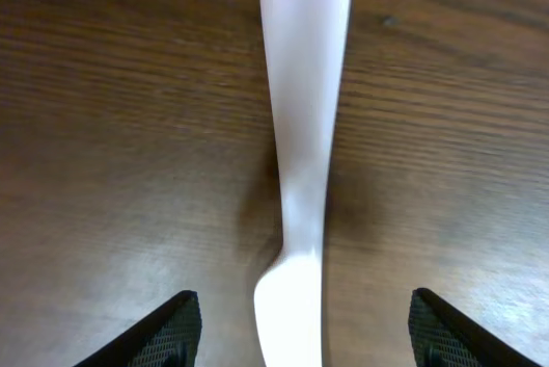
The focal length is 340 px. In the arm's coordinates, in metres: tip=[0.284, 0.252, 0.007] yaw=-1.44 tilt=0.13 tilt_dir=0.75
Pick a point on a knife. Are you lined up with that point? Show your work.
Knife: at (305, 156)
Where the gripper would land: (307, 278)
Offset right in the image ≈ -0.001 m
Offset up in the image ≈ 0.040 m
Image right, in the arm's axes = (cos(yaw), sin(yaw)) = (cos(-1.44), sin(-1.44)) = (0.130, -0.991)
Image up, in the arm's axes = (-sin(yaw), cos(yaw)) = (0.991, 0.130)
Move = offset right × image right + offset up × image up = -0.001 × (0.130, -0.991) + 0.040 × (0.991, 0.130) = (0.040, 0.006) m
New position = tip + move = (0.284, 0.252) + (0.040, 0.006) = (0.324, 0.258) m
Distance to move = √(0.040² + 0.006²) = 0.040 m
Lined up (within 0.02 m)? 0.040 ≥ 0.02, so no
